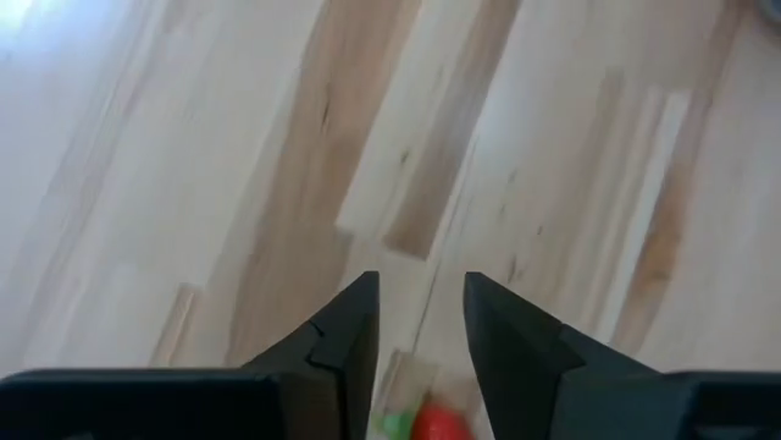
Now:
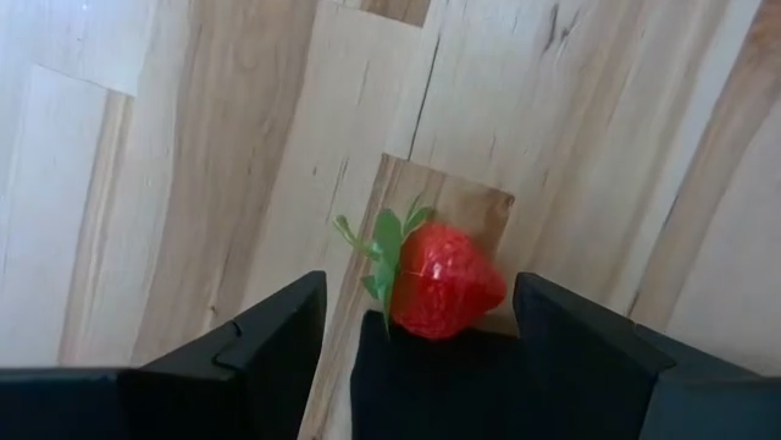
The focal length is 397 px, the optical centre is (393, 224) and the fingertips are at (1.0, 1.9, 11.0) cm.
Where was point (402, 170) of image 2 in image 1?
[407, 361]
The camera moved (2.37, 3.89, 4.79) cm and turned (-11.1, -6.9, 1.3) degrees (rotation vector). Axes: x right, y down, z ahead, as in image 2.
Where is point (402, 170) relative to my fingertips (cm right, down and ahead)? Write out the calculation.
Same point in image 1: (407, 361)
Lens distortion: small
With the camera's turn undone = (407, 361) rotated by (11.1, 6.9, -1.3) degrees = (456, 279)
Parallax in y = 279 - 170 = 109 px
Pixels from centre = 279 - 224 = 55 px
Depth = (focal length · move down - pixels from centre · move ahead) / parallax = (397 · 3.89 - 55 · 4.79) / 109 = (1544.33 - 263.45) / 109 = 1280.88 / 109 = 11.8 cm
Right of the camera = (x - centre x) · depth / focal length = (402 - 393) · 11.8 / 397 = 0.3 cm
Down from the camera = (y - centre y) · depth / focal length = (170 - 224) · 11.8 / 397 = -1.6 cm
From the fingertips = (right, down, depth) - fingertips = (0.3, -1.6, 11.8) - (1.0, 1.9, 11.0) = (-0.7, -3.5, 0.8) cm
Would closing now pinch that exact spot? no
